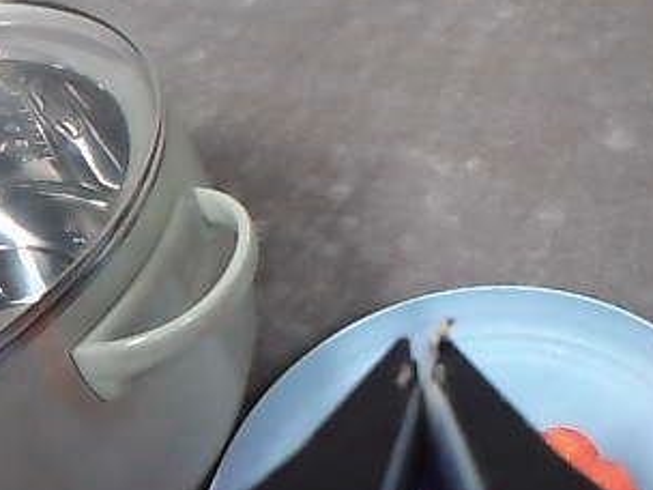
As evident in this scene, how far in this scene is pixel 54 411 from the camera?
0.976 ft

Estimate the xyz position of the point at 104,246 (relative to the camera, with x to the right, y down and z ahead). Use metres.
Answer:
(-0.066, 0.000, 0.298)

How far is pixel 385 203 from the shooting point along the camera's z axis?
48.7cm

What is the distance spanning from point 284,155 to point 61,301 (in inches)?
10.13

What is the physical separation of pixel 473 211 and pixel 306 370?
12.7cm

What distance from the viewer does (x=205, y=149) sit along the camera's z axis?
0.551 m

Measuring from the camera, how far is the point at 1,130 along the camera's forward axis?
1.414ft

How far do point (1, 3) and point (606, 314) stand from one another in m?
0.275

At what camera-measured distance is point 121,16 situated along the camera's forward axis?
677mm

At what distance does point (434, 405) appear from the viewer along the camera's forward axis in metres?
0.109

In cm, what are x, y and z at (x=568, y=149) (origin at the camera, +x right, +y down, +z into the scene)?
(12.4, -4.9, 48.5)

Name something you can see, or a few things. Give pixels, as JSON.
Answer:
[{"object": "pumpkin", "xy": [589, 469]}]

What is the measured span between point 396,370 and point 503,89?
0.436 m

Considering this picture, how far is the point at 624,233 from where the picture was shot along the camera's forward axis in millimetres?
437

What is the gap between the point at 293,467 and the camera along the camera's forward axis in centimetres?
9.5

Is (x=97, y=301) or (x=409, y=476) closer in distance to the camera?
(x=409, y=476)

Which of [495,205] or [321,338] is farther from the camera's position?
[495,205]

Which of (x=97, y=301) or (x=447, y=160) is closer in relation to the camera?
(x=97, y=301)
